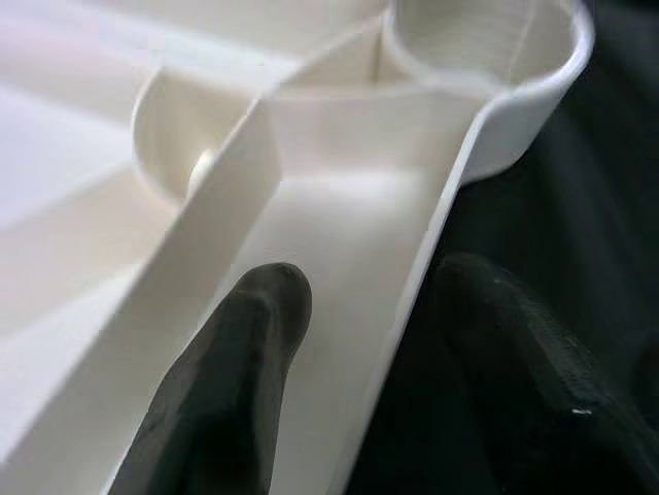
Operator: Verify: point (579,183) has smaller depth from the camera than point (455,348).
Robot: No.
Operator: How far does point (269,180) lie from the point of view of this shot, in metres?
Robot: 0.147 meters.
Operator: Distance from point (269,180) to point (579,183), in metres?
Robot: 0.118 meters.
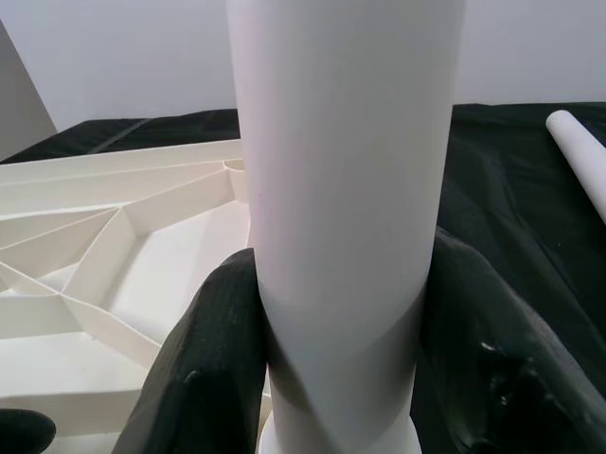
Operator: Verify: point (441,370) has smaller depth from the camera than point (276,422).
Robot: Yes.
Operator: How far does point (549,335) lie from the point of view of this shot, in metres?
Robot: 0.060 meters.
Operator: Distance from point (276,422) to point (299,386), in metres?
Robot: 0.021 meters.
